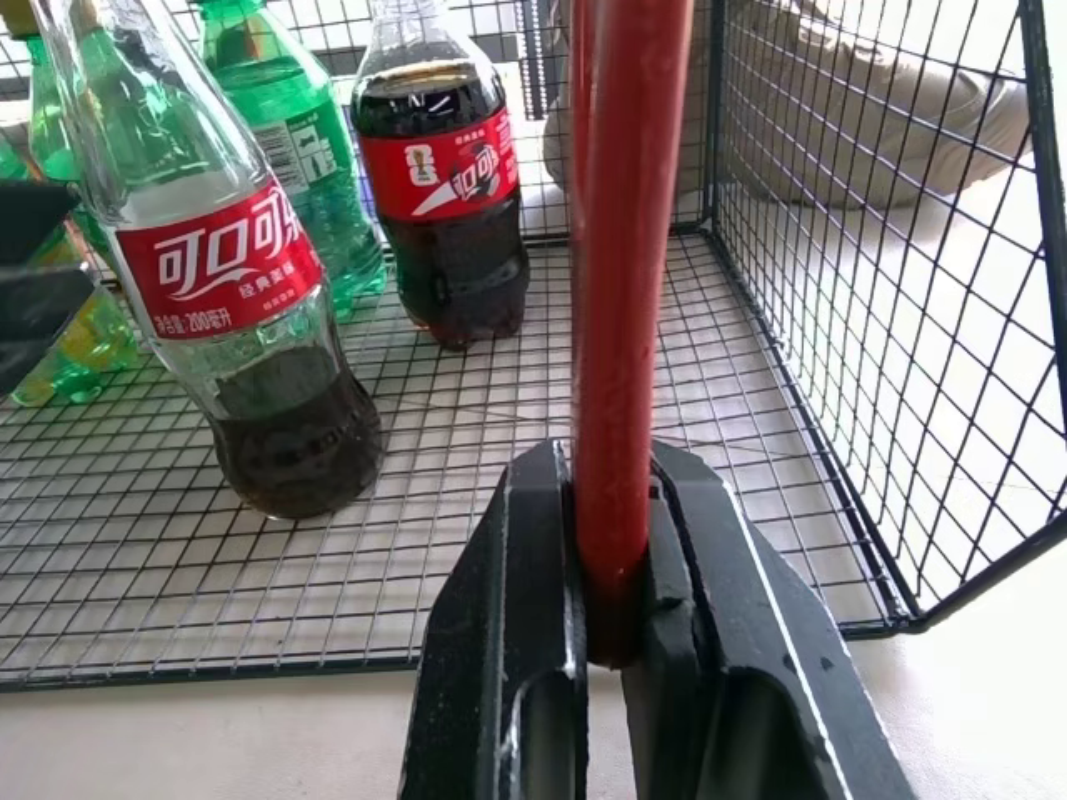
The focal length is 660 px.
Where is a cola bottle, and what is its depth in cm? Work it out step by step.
Pixel: (430, 124)
Opposite edges: (370, 183), (516, 155)
Span in pixels = √((516 - 370)² + (183 - 155)²) = 149 px
Actual span ≈ 6.0 cm
Depth = focal length × actual span / span in pixels = 660 × 6.0 / 149 = 26.6 cm
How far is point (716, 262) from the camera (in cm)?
34.7
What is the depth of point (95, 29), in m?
0.172
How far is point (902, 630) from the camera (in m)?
0.177
